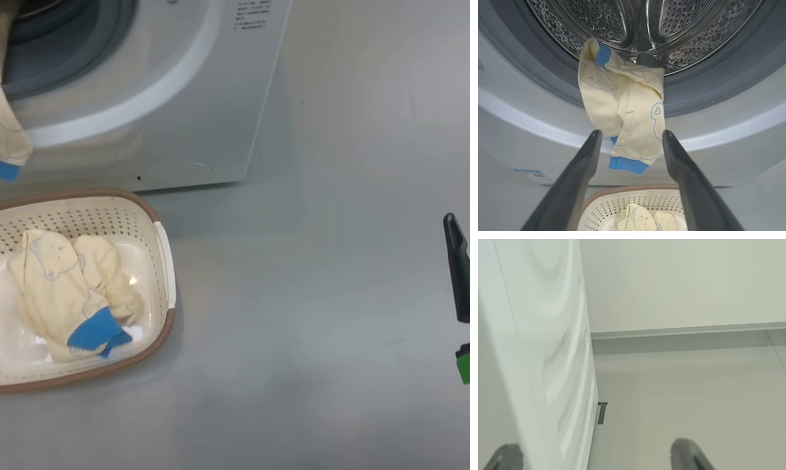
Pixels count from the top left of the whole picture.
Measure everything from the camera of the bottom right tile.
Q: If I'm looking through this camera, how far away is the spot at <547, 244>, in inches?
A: 18.3 inches
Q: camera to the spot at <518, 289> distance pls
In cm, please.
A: 35.8 centimeters
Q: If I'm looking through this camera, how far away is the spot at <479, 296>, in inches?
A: 11.0 inches
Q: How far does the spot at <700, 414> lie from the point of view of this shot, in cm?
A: 80.7 centimeters
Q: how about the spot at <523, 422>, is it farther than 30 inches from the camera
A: nope
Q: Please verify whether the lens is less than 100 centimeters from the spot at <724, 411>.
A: yep
